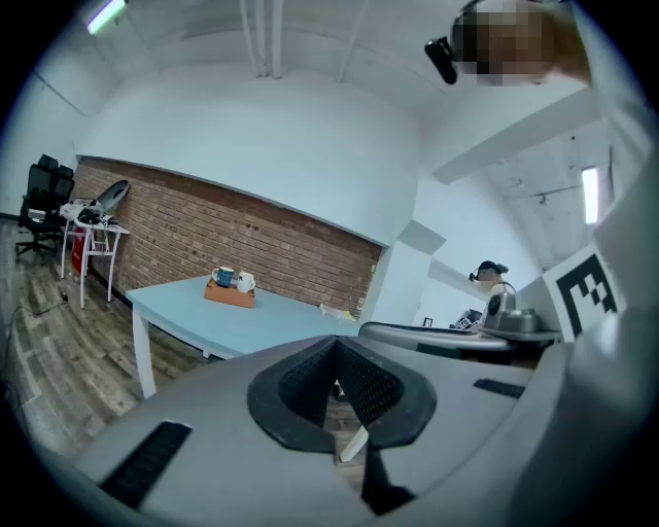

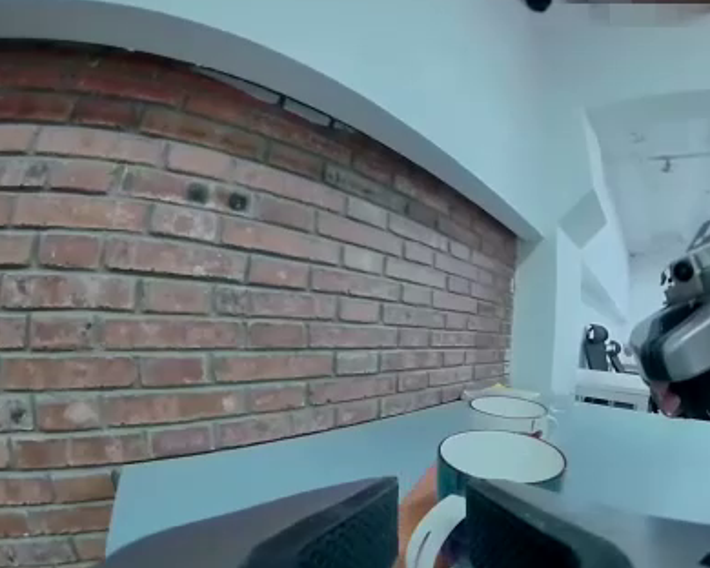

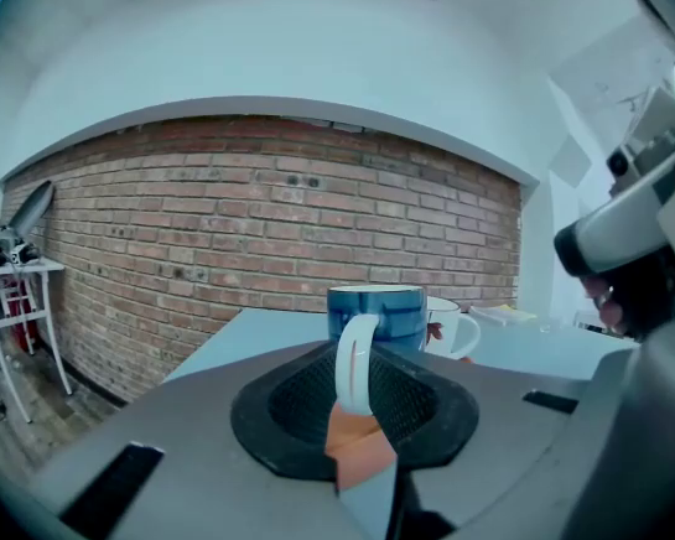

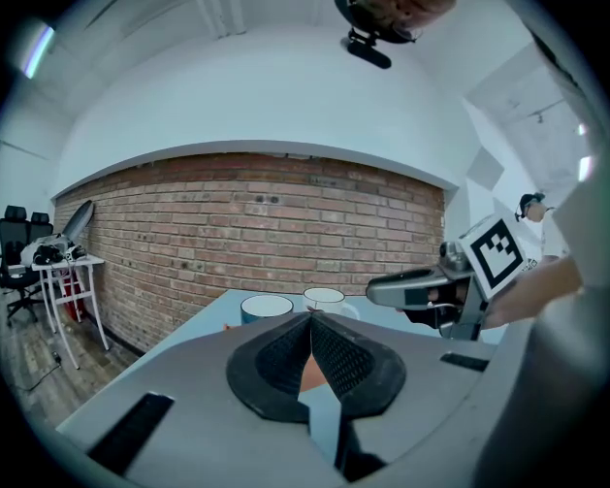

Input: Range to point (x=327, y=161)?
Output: 26.5 inches
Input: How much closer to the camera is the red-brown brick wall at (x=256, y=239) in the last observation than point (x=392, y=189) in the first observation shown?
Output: 22.4 inches
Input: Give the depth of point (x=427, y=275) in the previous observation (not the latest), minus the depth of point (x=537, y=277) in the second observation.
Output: -12.8 inches
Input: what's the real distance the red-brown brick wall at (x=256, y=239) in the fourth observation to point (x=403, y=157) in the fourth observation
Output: 31.7 inches
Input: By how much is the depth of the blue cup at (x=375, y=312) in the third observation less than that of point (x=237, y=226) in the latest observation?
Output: 21.0 inches
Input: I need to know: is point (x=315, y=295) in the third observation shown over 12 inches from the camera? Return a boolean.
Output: true
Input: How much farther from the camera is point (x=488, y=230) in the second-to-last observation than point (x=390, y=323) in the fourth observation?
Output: 10.4 inches
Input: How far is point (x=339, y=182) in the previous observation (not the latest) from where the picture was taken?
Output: 23.3 inches
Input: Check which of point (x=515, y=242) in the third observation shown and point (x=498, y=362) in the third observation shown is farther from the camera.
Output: point (x=515, y=242) in the third observation shown
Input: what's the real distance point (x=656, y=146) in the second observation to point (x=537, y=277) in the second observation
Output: 99.2 inches
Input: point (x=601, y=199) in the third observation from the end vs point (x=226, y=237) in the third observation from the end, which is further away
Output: point (x=601, y=199) in the third observation from the end
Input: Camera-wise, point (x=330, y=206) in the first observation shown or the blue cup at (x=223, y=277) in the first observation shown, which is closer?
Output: the blue cup at (x=223, y=277) in the first observation shown
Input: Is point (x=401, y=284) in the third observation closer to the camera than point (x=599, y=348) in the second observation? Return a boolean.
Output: true
